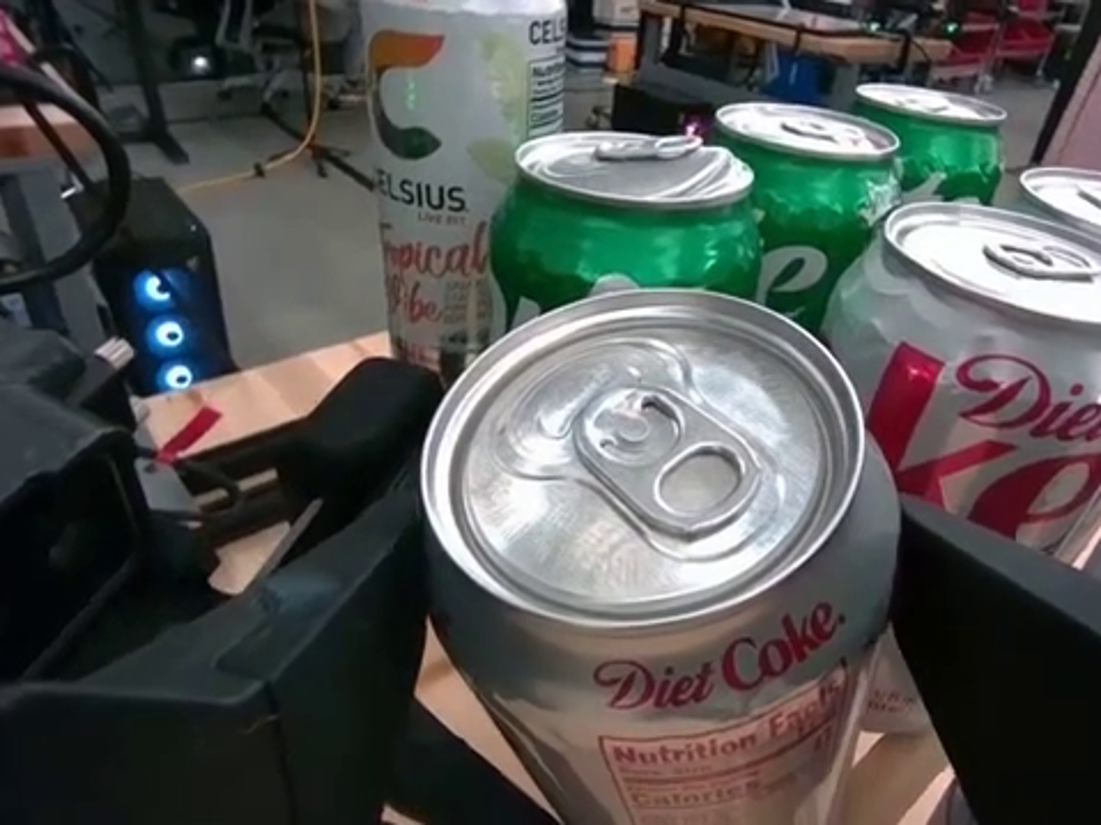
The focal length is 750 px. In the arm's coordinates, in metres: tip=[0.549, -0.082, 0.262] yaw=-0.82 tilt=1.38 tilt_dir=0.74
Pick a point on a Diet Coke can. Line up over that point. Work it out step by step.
Diet Coke can: at (653, 497)
Where the gripper would land: (678, 533)
Offset right in the picture ≈ -0.007 m
Offset up in the picture ≈ -0.014 m (measured in the arm's xy plane; from this camera angle, the point appears above the landing spot)
Picture right, in the arm's axes = (cos(yaw), sin(yaw)) = (cos(-0.82), sin(-0.82)) = (0.682, -0.731)
Picture up, in the arm's axes = (-sin(yaw), cos(yaw)) = (0.731, 0.682)
Move = offset right × picture right + offset up × picture up = -0.007 × (0.682, -0.731) + (-0.014) × (0.731, 0.682) = (-0.015, -0.004) m
Goal = tip + move = (0.549, -0.082) + (-0.015, -0.004) = (0.534, -0.086) m
Length of the move = √((-0.015)² + (-0.004)²) = 0.016 m
Lined up before the move (within 0.02 m)? 0.016 < 0.02, so yes
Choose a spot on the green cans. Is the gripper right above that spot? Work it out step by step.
Green cans: at (624, 207)
Where the gripper would land: (678, 533)
Offset right in the picture ≈ -0.009 m
Offset up in the picture ≈ 0.070 m
Picture right, in the arm's axes = (cos(yaw), sin(yaw)) = (cos(-0.82), sin(-0.82)) = (0.682, -0.731)
Picture up, in the arm's axes = (-sin(yaw), cos(yaw)) = (0.731, 0.682)
Move = offset right × picture right + offset up × picture up = -0.009 × (0.682, -0.731) + 0.070 × (0.731, 0.682) = (0.045, 0.054) m
Goal = tip + move = (0.549, -0.082) + (0.045, 0.054) = (0.594, -0.028) m
Length of the move = √(0.045² + 0.054²) = 0.070 m
Lined up (within 0.02 m)? 0.070 ≥ 0.02, so no
